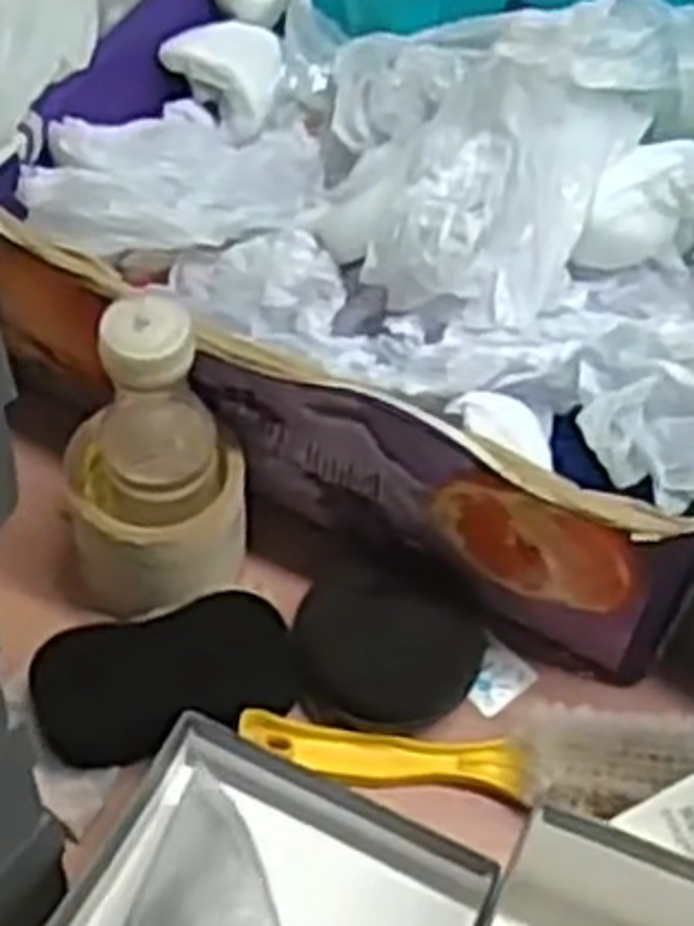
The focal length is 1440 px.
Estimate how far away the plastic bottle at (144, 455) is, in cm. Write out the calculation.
Opposite edges: (136, 292), (164, 611)
Physical span ≈ 15.0 cm
Apparent span = √((164 − 136)² + (611 − 292)²) = 320 px
Depth = focal length × physical span / apparent span = 1440 × 15.0 / 320 = 67.5 cm
